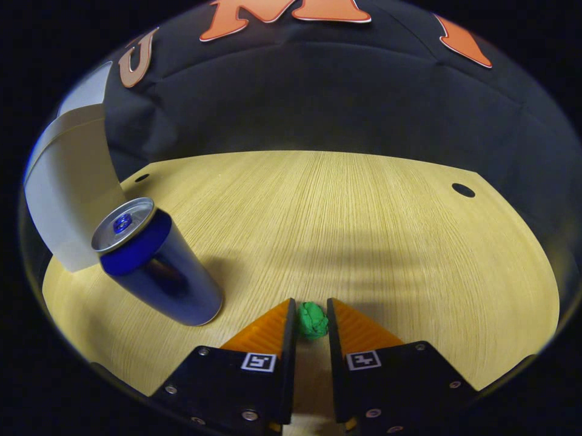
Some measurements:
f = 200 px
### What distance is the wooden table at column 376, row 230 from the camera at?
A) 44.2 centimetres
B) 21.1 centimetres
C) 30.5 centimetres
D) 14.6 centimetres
B

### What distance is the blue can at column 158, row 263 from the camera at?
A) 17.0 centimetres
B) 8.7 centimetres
B

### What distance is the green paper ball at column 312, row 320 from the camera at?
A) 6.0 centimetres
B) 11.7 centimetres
B

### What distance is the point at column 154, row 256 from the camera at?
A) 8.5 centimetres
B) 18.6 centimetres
A

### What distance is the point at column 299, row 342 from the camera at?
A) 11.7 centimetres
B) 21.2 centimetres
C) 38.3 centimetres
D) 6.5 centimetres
A

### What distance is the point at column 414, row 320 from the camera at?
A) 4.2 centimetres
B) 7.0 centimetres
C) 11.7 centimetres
C

